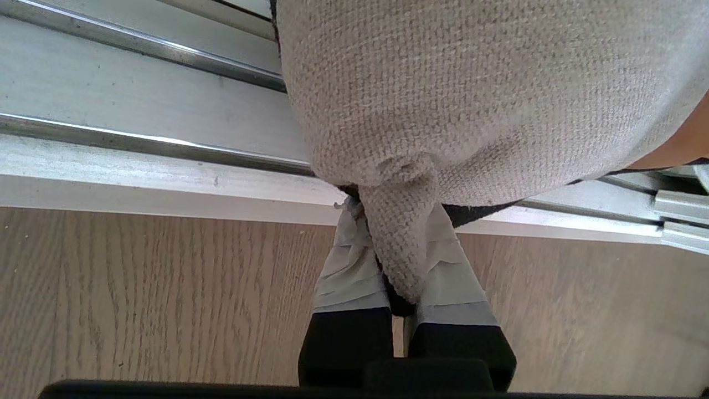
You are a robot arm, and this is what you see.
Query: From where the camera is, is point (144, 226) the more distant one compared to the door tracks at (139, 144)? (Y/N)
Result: Y
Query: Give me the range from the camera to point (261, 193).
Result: 21.5 cm
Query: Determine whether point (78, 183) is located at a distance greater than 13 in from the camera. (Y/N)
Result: N
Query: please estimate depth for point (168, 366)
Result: 26.8 cm
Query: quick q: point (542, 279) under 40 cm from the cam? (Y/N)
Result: N
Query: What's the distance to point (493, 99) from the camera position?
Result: 10.2 cm
